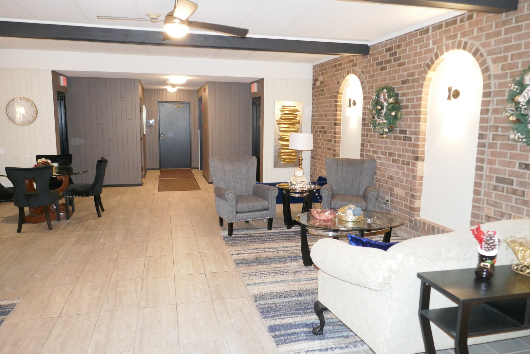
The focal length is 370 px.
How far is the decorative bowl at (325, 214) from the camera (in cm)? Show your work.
Edge pixels: (311, 213), (337, 213)
Actual size ≈ 30.3 cm
Size in pixels = 337 − 311 = 26 px
Depth = focal length × actual size / size in pixels = 370 × 30.3 / 26 = 431.2 cm
